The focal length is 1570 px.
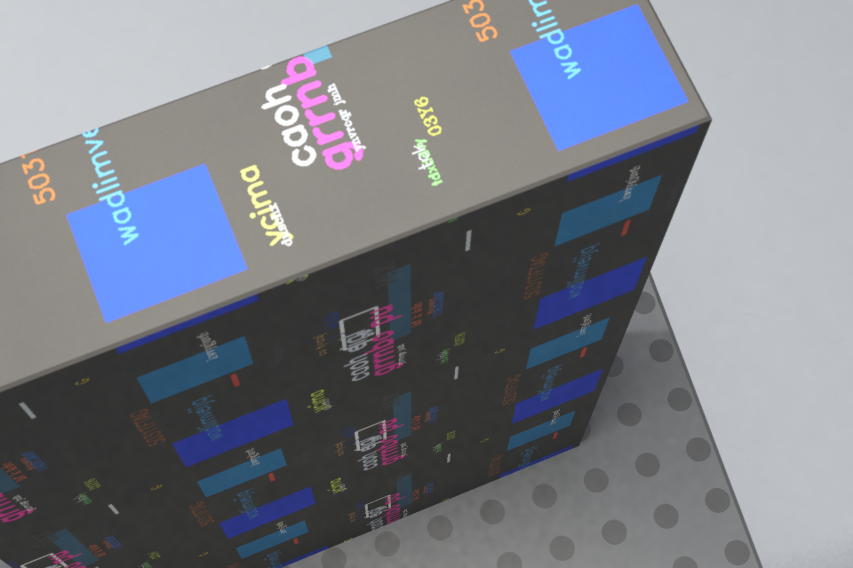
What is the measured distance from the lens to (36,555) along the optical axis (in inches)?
17.51

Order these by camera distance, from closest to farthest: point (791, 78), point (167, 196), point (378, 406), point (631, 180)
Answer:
point (167, 196)
point (631, 180)
point (378, 406)
point (791, 78)

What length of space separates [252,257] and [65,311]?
1.59 inches

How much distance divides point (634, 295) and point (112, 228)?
173mm

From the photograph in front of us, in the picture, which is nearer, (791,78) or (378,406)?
(378,406)

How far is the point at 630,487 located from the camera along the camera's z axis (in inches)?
24.16

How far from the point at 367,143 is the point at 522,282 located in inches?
2.89

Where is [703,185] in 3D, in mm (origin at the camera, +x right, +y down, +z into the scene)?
(254, -91, 1441)

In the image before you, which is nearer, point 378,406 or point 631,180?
point 631,180

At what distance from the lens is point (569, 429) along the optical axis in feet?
1.914

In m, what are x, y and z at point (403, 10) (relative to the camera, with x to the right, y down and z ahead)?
(-0.022, -0.262, 1.501)

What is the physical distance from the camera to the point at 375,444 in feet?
1.591

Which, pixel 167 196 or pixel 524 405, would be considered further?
pixel 524 405

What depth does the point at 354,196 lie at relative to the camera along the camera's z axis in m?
0.335

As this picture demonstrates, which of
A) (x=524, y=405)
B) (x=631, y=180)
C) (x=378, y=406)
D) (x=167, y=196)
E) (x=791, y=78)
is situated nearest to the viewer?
(x=167, y=196)

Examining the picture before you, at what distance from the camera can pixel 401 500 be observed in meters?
0.578

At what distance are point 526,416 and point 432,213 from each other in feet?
0.694

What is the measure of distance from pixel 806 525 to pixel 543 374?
35.74 inches

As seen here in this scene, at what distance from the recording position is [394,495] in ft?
1.853

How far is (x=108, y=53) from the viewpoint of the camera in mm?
1482

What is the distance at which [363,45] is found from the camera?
1.141 feet

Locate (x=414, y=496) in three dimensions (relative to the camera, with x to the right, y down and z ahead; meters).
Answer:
(-0.004, 0.079, 0.580)
